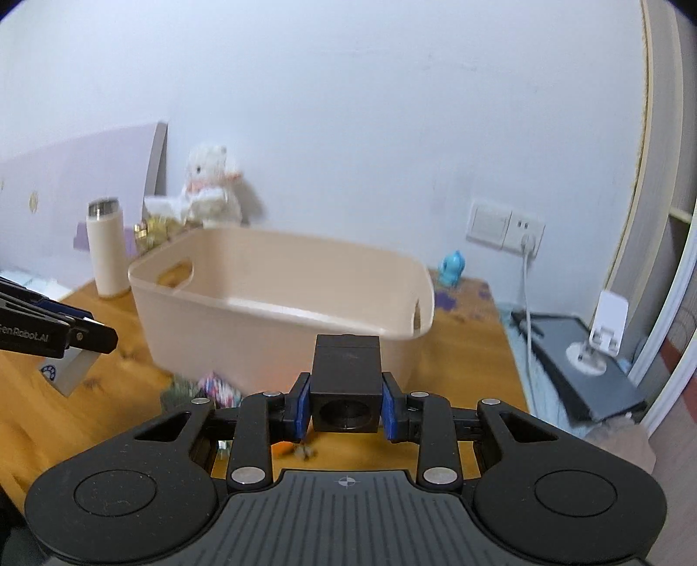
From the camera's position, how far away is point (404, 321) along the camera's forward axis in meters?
0.407

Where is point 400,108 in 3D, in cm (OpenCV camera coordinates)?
(11.3, -41.2, 58.0)

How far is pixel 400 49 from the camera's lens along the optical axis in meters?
0.517

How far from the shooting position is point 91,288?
458mm

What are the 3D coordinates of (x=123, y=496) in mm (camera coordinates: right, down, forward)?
(-42, 36, 43)

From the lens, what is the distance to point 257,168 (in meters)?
0.704

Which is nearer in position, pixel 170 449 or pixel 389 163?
pixel 170 449

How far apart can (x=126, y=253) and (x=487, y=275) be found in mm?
736

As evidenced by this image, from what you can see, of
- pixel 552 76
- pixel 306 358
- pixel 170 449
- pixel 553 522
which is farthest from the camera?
pixel 552 76

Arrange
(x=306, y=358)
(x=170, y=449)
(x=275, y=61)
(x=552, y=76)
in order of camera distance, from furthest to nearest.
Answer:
(x=275, y=61), (x=552, y=76), (x=306, y=358), (x=170, y=449)

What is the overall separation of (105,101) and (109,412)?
1.029 meters

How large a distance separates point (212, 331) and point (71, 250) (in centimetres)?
102.7

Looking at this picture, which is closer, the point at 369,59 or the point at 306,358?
the point at 306,358

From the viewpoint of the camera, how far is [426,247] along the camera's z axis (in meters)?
0.705

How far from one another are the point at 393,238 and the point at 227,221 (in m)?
0.377

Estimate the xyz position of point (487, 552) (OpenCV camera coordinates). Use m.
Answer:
(0.022, 0.038, 0.036)

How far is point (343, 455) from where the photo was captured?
0.275 meters

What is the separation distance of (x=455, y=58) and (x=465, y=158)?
229 millimetres

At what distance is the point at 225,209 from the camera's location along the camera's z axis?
2.205ft

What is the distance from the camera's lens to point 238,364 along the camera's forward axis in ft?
0.894

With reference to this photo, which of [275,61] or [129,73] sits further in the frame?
[129,73]

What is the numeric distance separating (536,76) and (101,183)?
3.846 ft

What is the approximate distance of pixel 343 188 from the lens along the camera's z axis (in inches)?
27.02
